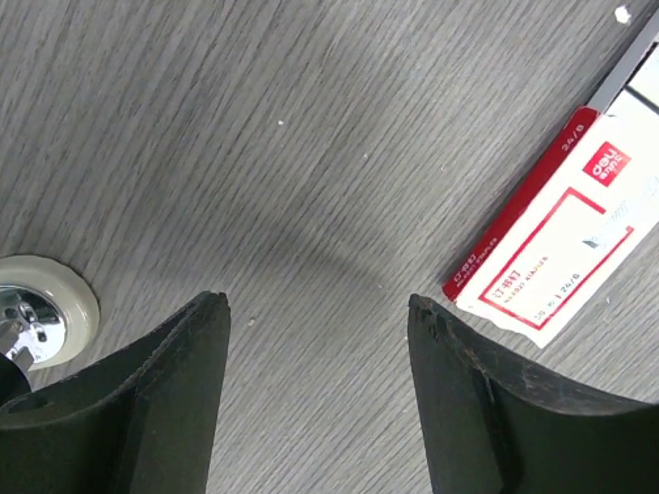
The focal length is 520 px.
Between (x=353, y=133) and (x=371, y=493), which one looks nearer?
(x=353, y=133)

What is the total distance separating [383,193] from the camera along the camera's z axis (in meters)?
0.15

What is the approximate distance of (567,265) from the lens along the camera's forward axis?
0.509 ft

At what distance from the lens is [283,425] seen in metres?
0.19

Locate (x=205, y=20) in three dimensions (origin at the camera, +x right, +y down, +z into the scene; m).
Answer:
(-0.032, -0.058, 0.129)

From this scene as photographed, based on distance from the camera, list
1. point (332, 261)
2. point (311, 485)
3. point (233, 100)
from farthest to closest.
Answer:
point (311, 485)
point (332, 261)
point (233, 100)

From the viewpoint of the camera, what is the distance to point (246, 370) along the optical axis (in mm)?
178

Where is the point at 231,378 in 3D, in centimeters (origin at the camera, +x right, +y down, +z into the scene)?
(-3.4, 4.6, 17.9)

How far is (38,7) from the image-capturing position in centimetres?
12.5

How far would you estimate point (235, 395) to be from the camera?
0.599 feet

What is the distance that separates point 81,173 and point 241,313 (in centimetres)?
6.4

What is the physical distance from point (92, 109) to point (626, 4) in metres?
0.14

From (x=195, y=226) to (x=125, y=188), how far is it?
23mm

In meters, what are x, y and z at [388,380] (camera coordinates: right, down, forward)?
(0.021, 0.048, 0.185)

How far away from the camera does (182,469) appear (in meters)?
0.10

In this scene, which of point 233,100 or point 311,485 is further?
point 311,485

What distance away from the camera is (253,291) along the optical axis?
0.541 ft

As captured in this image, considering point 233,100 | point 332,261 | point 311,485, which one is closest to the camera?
point 233,100

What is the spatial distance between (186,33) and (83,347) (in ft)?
0.33

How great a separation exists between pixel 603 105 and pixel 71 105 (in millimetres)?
143

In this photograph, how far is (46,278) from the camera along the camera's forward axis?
0.493ft

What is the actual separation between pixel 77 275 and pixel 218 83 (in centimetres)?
7.4

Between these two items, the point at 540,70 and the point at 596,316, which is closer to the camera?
the point at 540,70
